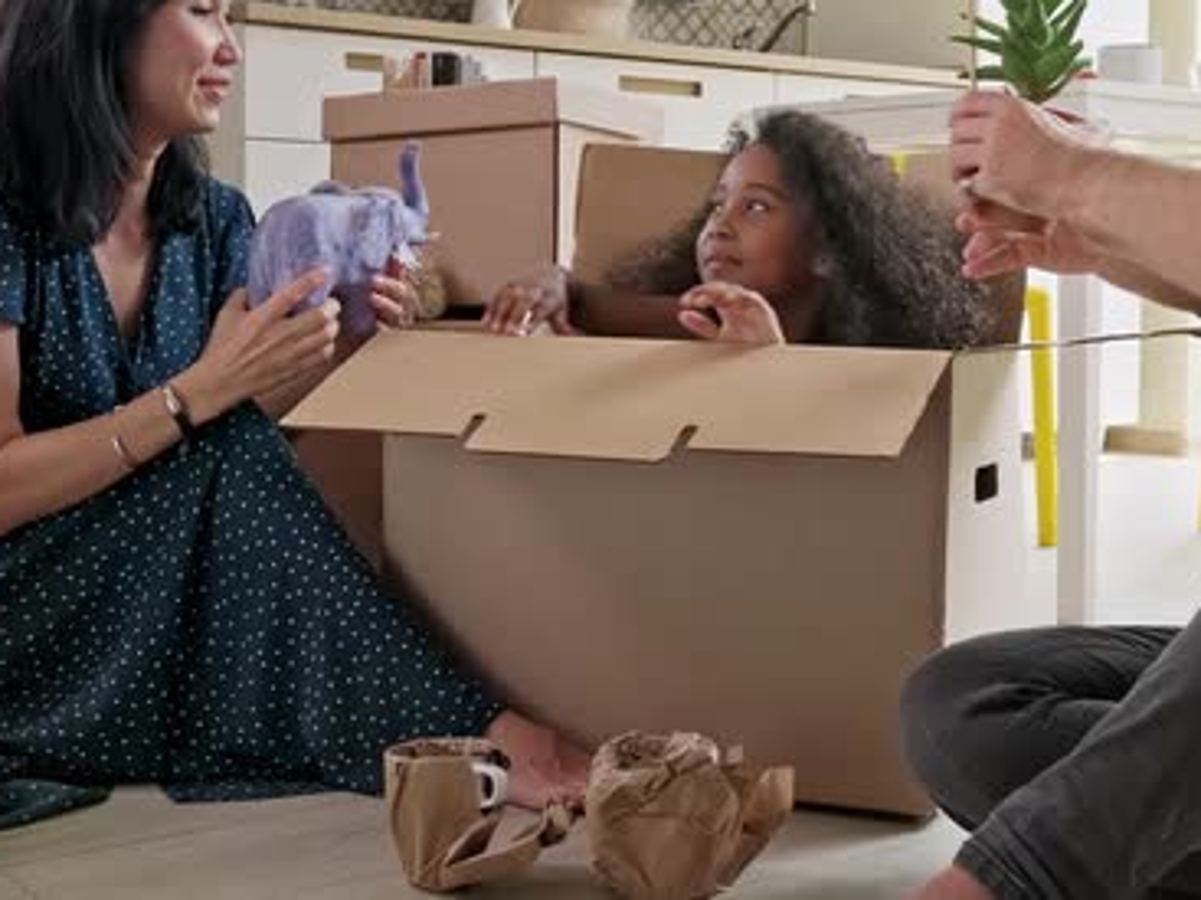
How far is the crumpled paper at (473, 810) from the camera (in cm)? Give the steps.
Edge pixels: (387, 816), (575, 816)
Physical span ~ 15.5 cm
Apparent span = 575 - 387 = 188 px
Focal length ~ 1950 px
Distance = focal length * physical span / apparent span = 1950 * 15.5 / 188 = 160.8 cm
